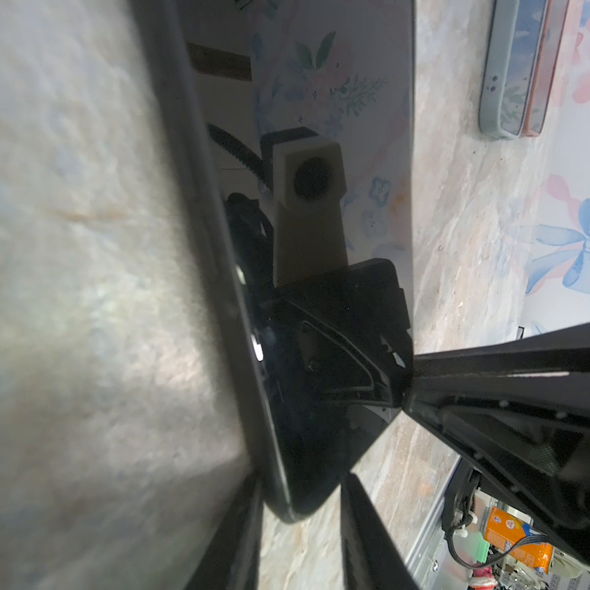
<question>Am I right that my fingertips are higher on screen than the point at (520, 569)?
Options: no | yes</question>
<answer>yes</answer>
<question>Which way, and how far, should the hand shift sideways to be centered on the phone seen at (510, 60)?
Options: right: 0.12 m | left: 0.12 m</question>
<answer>right: 0.12 m</answer>
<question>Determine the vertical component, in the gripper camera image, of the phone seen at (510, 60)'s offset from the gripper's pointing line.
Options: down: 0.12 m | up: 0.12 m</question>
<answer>up: 0.12 m</answer>
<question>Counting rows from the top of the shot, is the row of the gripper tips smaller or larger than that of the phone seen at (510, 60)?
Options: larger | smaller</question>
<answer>larger</answer>
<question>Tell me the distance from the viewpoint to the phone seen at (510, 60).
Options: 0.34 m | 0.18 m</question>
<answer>0.18 m</answer>
